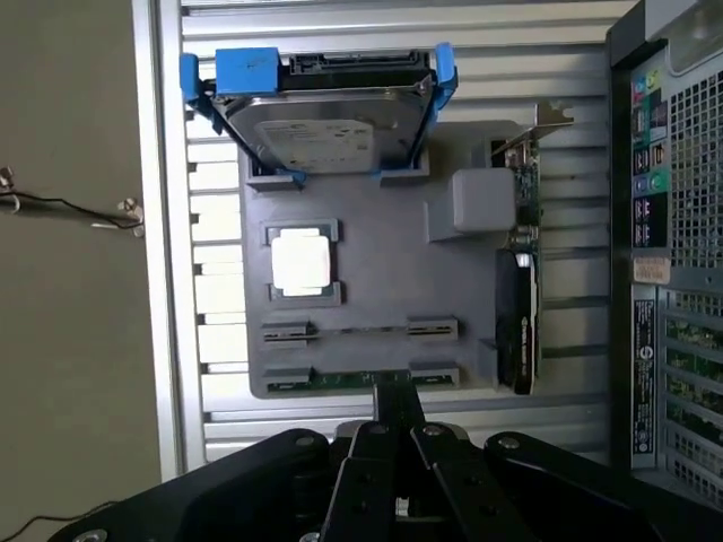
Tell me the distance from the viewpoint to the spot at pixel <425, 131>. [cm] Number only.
24.7
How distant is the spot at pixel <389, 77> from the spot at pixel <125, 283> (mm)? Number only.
1239
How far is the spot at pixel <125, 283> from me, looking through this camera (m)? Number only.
1.231
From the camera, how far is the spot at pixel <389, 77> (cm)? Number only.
19.2
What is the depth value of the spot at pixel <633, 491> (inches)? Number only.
3.2
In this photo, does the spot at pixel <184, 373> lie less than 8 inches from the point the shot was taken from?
No.
